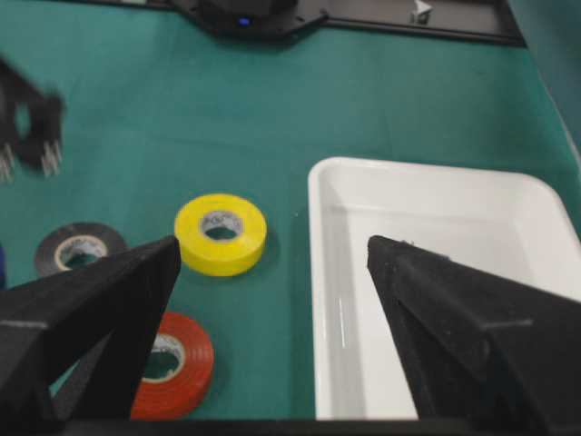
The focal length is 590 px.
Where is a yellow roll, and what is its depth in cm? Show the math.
Position in the image: (234, 224)
Endpoints: (175, 234), (265, 234)
Size in the image = 265 - 175 = 90 px
Real size: about 6.9 cm
Distance from the camera = focal length * real size / size in the image = 590 * 6.9 / 90 = 45.2 cm
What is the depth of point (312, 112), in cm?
61.4
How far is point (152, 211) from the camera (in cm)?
48.9
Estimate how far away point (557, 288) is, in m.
0.473
